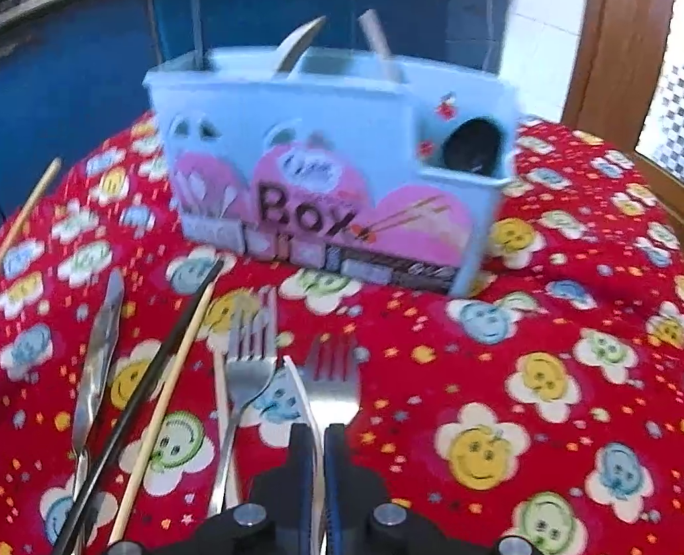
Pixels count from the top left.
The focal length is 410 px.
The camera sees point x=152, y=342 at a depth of 18.7 cm.
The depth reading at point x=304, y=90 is 16.1 cm.
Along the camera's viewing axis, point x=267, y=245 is 22.7 cm out.
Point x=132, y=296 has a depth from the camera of 21.1 cm.
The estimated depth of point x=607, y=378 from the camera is 17.4 cm.
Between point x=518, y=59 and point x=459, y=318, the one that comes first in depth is point x=459, y=318.
